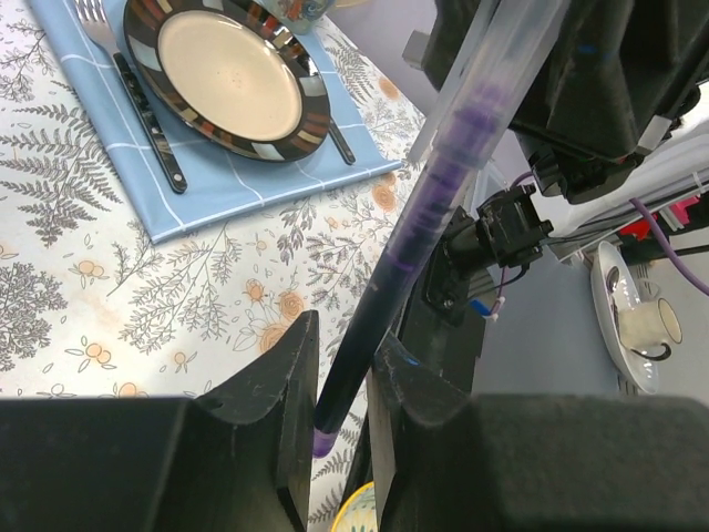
Point (386, 302) is it farther from camera than point (68, 62)?
[A] Yes [B] No
-> B
What's the as-the-crow-flies distance from point (106, 114) to point (332, 406)?
[A] 739 mm [B] 342 mm [C] 1596 mm
-> B
Estimate the distance that separates the purple pen @ (427, 216) and point (150, 336).
[A] 181 mm [B] 289 mm
-> B
